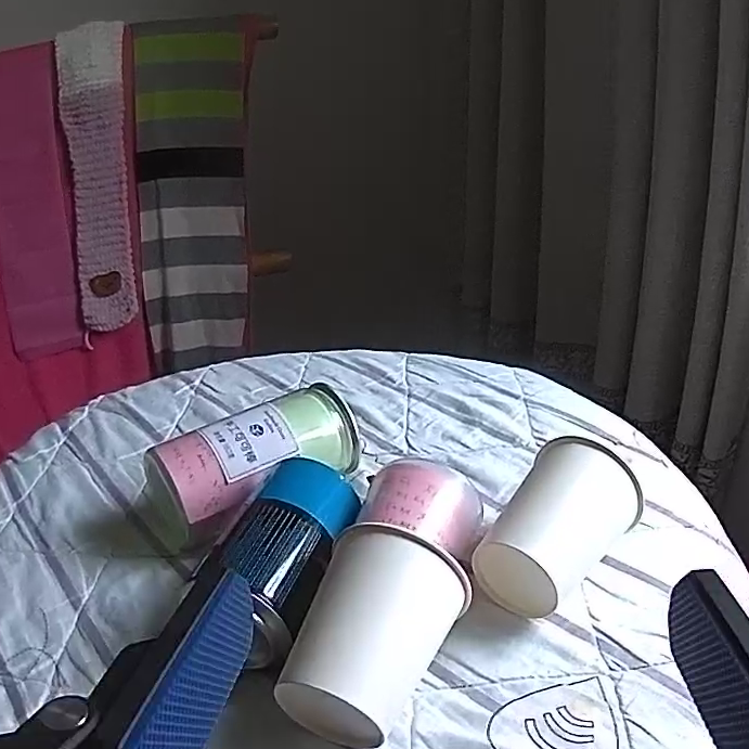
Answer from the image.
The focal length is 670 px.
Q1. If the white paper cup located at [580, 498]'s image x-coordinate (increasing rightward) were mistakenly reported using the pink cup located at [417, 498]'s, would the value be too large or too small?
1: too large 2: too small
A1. 2

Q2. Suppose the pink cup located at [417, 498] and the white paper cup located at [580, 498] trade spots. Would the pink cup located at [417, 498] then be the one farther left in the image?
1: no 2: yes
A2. 1

